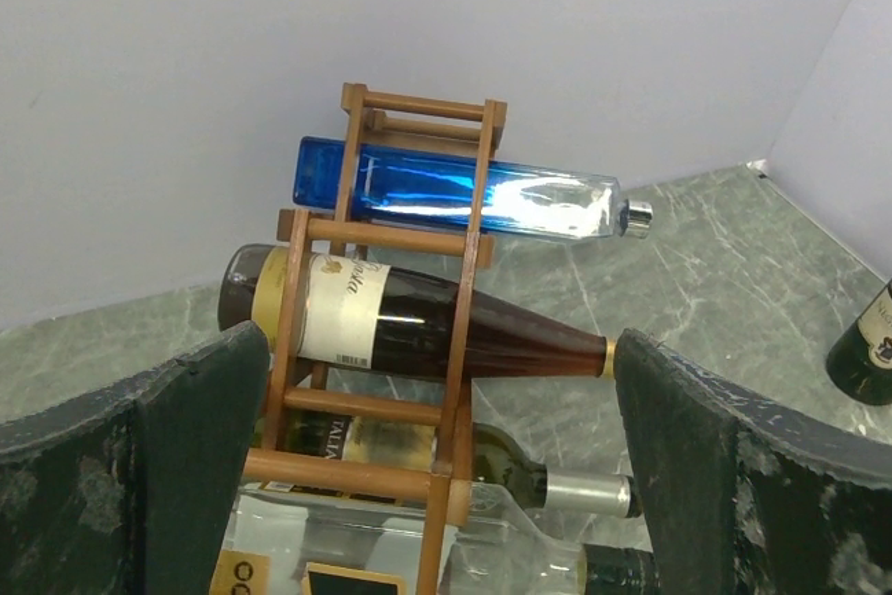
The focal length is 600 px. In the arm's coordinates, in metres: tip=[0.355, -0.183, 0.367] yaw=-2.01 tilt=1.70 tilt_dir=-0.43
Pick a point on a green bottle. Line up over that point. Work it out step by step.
Green bottle: pixel (329, 436)
Where the gripper would land: (419, 561)
Gap right in the picture ≈ -0.063 m
Gap up in the picture ≈ 0.110 m
Picture right, in the arm's axes = (cos(yaw), sin(yaw)) = (cos(-2.01), sin(-2.01)) = (-0.425, -0.905)
Picture up, in the arm's axes = (-sin(yaw), cos(yaw)) = (0.905, -0.425)
Move = gap right · picture right + gap up · picture up = -0.063 · (-0.425, -0.905) + 0.110 · (0.905, -0.425) = (0.126, 0.010) m
New position = tip + move = (0.355, -0.183) + (0.126, 0.010) = (0.481, -0.173) m
Distance to move = √(0.126² + 0.010²) = 0.126 m
Lined up already (within 0.02 m)? 0.126 ≥ 0.02, so no
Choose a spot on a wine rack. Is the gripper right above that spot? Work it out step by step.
Wine rack: pixel (437, 485)
Where the gripper would land: (419, 561)
Gap right in the picture ≈ 0.006 m
Gap up in the picture ≈ 0.022 m
Picture right, in the arm's axes = (cos(yaw), sin(yaw)) = (cos(-2.01), sin(-2.01)) = (-0.425, -0.905)
Picture up, in the arm's axes = (-sin(yaw), cos(yaw)) = (0.905, -0.425)
Move = gap right · picture right + gap up · picture up = 0.006 · (-0.425, -0.905) + 0.022 · (0.905, -0.425) = (0.017, -0.015) m
New position = tip + move = (0.355, -0.183) + (0.017, -0.015) = (0.372, -0.198) m
Distance to move = √(0.017² + (-0.015)²) = 0.023 m
Lined up (within 0.02 m)? 0.023 ≥ 0.02, so no
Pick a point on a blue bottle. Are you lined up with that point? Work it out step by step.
Blue bottle: pixel (564, 206)
Where the gripper would land: (419, 561)
Gap right in the picture ≈ 0.106 m
Gap up in the picture ≈ 0.311 m
Picture right, in the arm's axes = (cos(yaw), sin(yaw)) = (cos(-2.01), sin(-2.01)) = (-0.425, -0.905)
Picture up, in the arm's axes = (-sin(yaw), cos(yaw)) = (0.905, -0.425)
Move = gap right · picture right + gap up · picture up = 0.106 · (-0.425, -0.905) + 0.311 · (0.905, -0.425) = (0.236, -0.228) m
New position = tip + move = (0.355, -0.183) + (0.236, -0.228) = (0.591, -0.411) m
Distance to move = √(0.236² + (-0.228)²) = 0.328 m
Lined up (within 0.02 m)? 0.328 ≥ 0.02, so no
